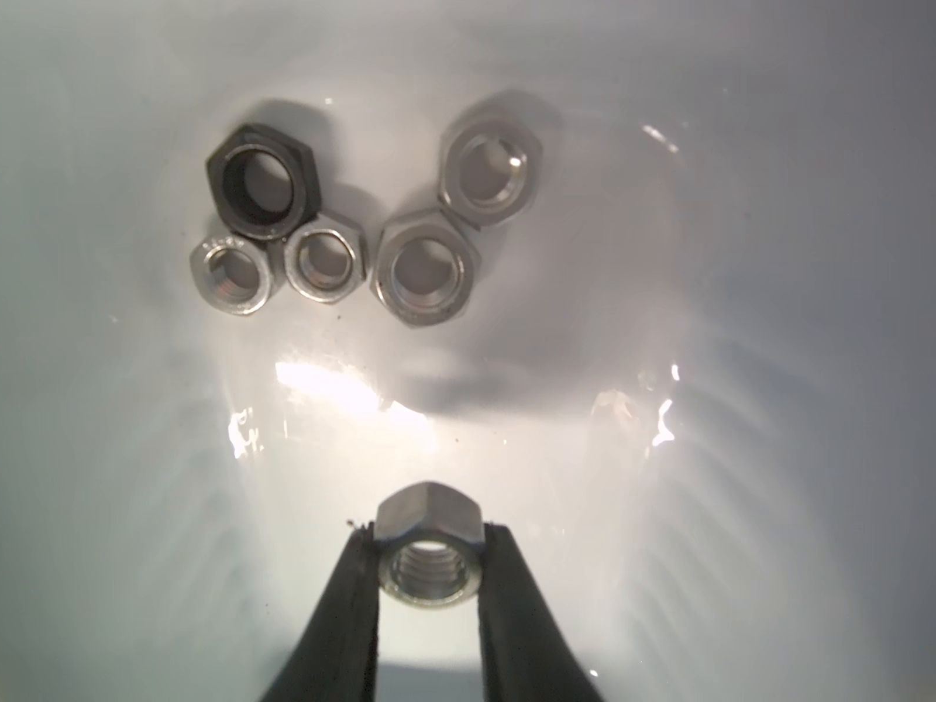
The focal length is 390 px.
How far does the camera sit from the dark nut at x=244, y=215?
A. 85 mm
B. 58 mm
A
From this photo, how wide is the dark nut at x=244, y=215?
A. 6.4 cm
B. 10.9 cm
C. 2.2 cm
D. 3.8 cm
C
